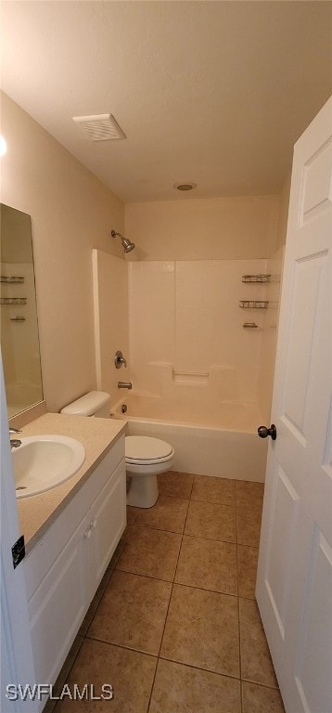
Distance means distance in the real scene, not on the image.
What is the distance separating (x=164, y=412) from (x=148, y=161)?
2.21 meters

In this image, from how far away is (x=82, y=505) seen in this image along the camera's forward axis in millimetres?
1104

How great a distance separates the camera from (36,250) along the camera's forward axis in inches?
61.4

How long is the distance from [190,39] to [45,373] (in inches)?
62.1

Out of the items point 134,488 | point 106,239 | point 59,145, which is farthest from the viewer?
point 106,239

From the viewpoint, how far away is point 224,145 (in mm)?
1739

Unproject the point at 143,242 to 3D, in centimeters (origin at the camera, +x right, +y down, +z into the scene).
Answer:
(-23, -113, 292)

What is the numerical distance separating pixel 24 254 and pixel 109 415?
1.36 m

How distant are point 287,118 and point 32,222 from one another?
4.55 ft

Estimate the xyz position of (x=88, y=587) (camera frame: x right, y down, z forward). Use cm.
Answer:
(-32, 95, 121)

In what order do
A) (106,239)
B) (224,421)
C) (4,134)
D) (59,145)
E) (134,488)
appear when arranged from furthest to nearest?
(224,421), (106,239), (134,488), (59,145), (4,134)

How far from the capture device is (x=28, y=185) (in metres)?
1.46

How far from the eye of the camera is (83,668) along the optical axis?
3.74 ft

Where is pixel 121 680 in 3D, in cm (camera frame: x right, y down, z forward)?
(-17, 121, 110)

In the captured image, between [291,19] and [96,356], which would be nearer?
[291,19]

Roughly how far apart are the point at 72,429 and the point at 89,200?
1616 millimetres

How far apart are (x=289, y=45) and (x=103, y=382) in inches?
84.2

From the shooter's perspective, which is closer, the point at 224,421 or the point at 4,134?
the point at 4,134

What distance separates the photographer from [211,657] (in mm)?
1184

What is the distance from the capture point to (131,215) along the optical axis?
288 centimetres

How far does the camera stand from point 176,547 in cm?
170

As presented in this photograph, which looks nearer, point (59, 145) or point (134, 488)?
point (59, 145)

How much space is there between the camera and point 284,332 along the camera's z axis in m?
1.07
